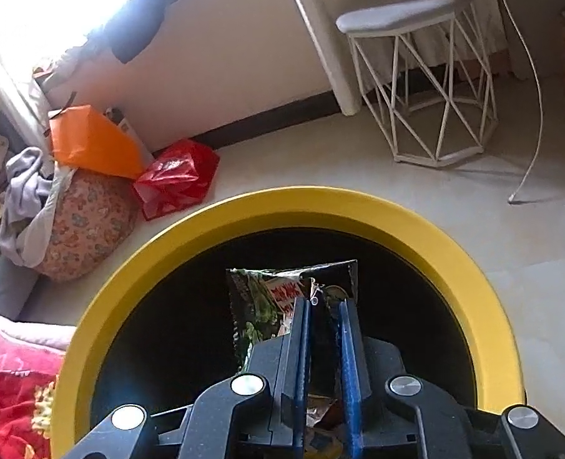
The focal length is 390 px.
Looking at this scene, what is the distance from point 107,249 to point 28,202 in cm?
39.0

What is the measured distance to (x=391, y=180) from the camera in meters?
1.013

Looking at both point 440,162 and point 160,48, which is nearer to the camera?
point 440,162

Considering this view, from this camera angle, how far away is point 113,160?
1422 mm

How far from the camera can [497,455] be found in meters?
0.060

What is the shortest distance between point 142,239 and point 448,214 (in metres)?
1.111

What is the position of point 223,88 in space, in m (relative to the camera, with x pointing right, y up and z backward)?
(-0.233, 0.536, -1.392)

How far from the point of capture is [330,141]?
1273 mm

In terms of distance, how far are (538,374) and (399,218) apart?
544 mm

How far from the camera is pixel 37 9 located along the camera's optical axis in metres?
1.552

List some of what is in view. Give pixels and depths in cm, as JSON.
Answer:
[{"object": "green snack packet", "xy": [261, 305], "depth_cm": 14.8}]

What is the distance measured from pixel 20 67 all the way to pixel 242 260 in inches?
75.24

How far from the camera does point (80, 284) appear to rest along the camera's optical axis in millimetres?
1435

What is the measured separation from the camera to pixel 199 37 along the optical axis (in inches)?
48.55

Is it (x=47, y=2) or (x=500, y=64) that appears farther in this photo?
(x=47, y=2)

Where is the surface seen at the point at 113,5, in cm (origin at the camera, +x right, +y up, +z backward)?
(-66.9, 83.6, -117.4)

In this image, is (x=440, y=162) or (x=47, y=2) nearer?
(x=440, y=162)

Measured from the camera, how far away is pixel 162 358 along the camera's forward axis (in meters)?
0.267
